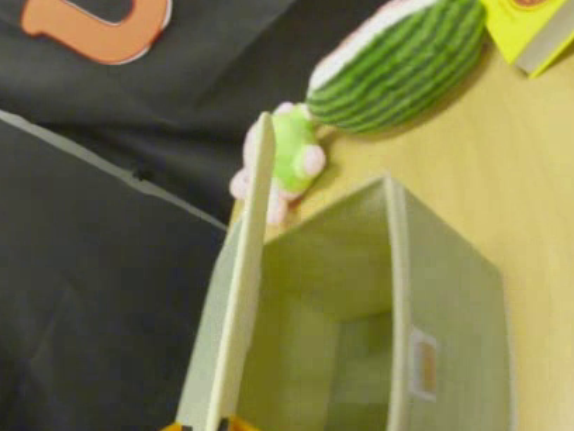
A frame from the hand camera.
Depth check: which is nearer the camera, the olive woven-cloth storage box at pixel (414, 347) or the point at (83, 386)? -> Comparing the olive woven-cloth storage box at pixel (414, 347) with the point at (83, 386), the nearer to the camera is the olive woven-cloth storage box at pixel (414, 347).
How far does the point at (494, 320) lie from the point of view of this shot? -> The camera sees the point at (494, 320) at a depth of 13.2 in.
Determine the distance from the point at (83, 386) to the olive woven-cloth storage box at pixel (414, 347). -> Measured in 3D, the distance from the point at (83, 386) to the olive woven-cloth storage box at pixel (414, 347) is 40.5 in.
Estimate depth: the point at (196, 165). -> The estimated depth of the point at (196, 165) from the camera is 46.0 in.
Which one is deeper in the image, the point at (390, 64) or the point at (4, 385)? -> Of the point at (4, 385) and the point at (390, 64), the more distant from the viewpoint is the point at (4, 385).
